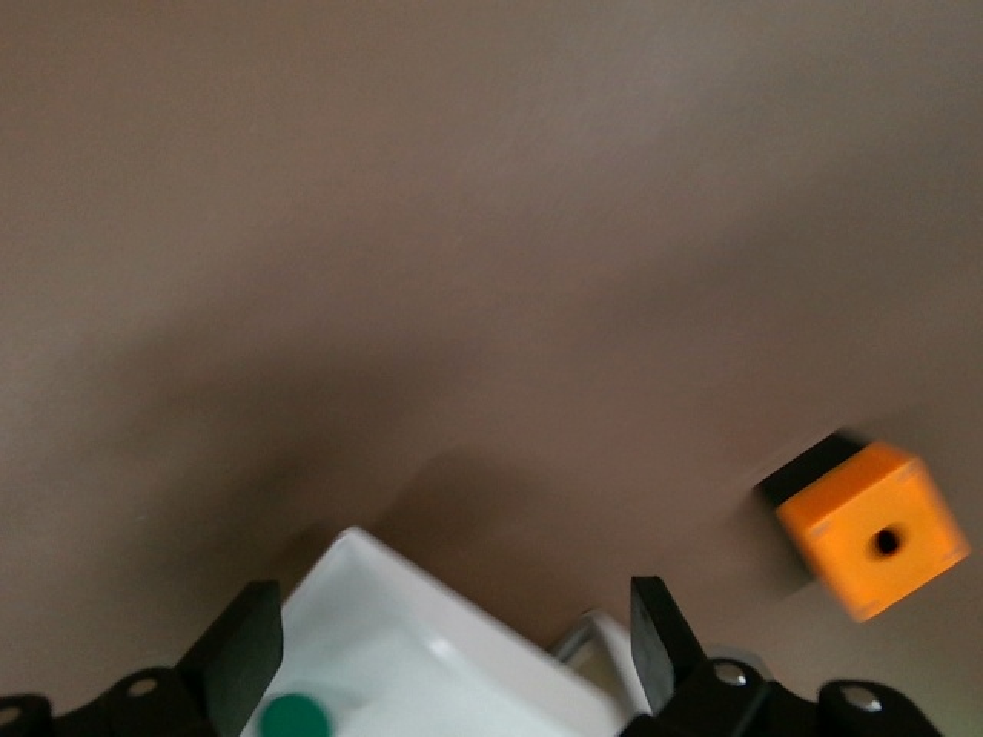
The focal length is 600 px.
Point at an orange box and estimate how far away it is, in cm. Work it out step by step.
Pixel: (862, 510)
Edges: (805, 556), (928, 476)
Apparent span = sqrt((928 - 805)^2 + (556 - 476)^2) = 147 px
Real span ≈ 8.5 cm
Distance = focal length * real span / apparent span = 600 * 8.5 / 147 = 34.7 cm
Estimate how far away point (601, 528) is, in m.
0.40
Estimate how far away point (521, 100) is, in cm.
34.0
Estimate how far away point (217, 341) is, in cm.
35.3
